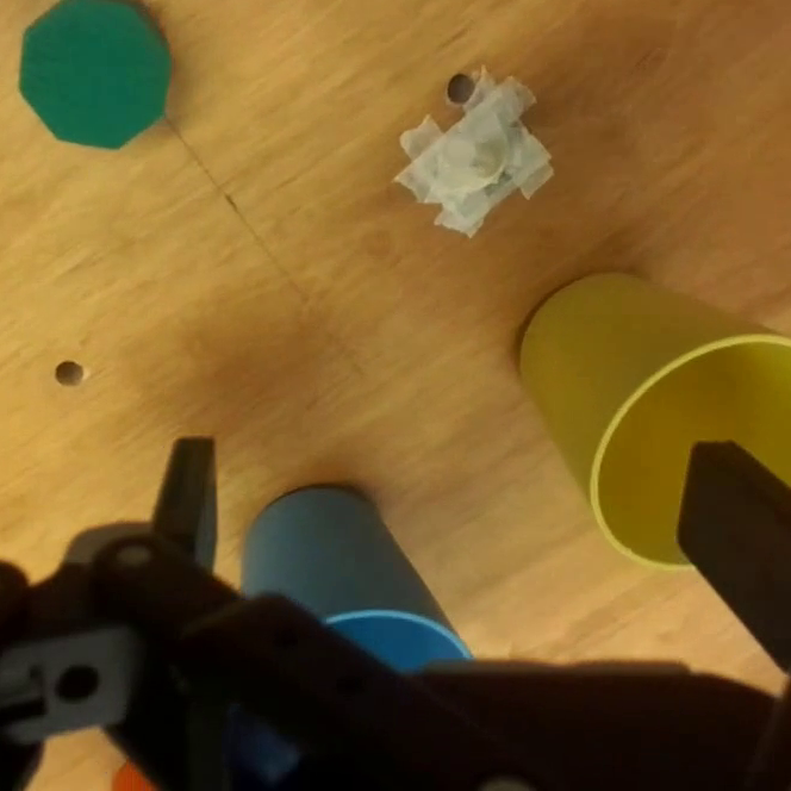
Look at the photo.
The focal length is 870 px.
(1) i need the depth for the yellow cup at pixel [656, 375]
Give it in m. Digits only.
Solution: 0.233
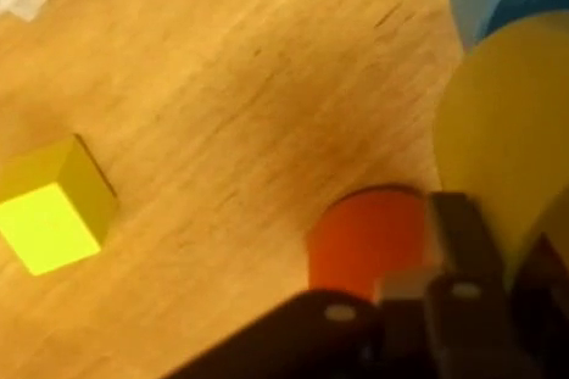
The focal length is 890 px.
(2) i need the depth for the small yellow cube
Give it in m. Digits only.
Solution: 0.308
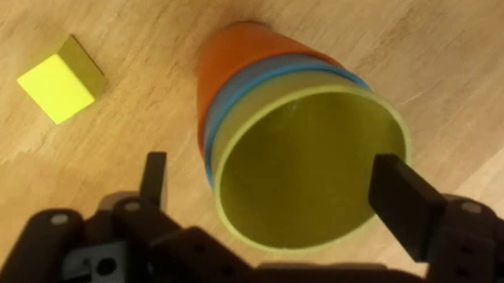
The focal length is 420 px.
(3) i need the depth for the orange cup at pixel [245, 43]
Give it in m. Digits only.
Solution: 0.214
